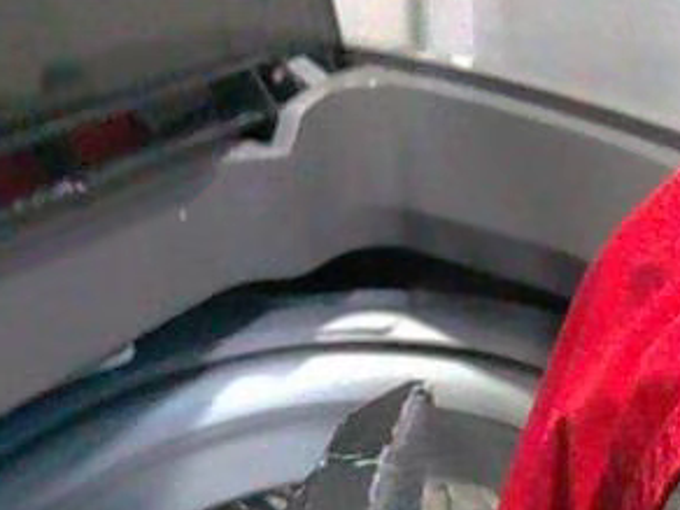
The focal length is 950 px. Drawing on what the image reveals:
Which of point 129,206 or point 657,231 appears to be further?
point 129,206

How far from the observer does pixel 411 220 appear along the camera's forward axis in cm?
48.1

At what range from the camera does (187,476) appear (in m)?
0.505

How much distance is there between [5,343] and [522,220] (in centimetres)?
22.8

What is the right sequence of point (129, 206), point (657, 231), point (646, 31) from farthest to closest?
1. point (646, 31)
2. point (129, 206)
3. point (657, 231)

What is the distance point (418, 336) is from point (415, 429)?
40.4cm

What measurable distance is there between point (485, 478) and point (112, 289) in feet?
0.708

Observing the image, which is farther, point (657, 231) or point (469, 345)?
point (469, 345)

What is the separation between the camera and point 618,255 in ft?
1.168

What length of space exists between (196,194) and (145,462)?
0.475 feet

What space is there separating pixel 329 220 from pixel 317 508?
1.292 feet

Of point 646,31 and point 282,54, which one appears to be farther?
point 646,31

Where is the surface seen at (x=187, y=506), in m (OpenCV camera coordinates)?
(-0.079, 0.132, 0.512)

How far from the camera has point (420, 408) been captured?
101mm

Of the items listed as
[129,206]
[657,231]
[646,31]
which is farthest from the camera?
[646,31]

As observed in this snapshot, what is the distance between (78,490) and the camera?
0.471 meters

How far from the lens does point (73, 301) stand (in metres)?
0.409

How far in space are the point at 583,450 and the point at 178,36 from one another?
26.7 cm

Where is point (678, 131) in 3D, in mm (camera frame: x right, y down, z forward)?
(148, -55, 402)

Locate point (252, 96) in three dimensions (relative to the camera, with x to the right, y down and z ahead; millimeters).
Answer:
(-40, -74, 459)

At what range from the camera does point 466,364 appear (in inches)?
19.43

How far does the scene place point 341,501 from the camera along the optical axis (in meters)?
0.084

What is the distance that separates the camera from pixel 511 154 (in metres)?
0.443
